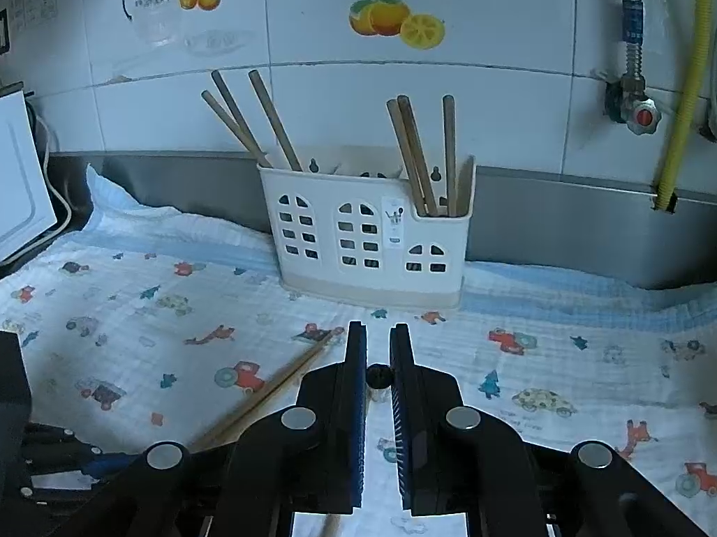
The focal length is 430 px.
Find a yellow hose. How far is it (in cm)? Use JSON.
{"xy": [701, 13], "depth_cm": 27.4}
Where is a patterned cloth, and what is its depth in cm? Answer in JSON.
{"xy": [150, 319], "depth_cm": 40.6}
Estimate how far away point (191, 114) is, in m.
0.52
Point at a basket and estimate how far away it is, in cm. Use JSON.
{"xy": [352, 236], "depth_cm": 39.0}
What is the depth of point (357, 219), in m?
0.38
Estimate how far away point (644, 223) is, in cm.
39.9
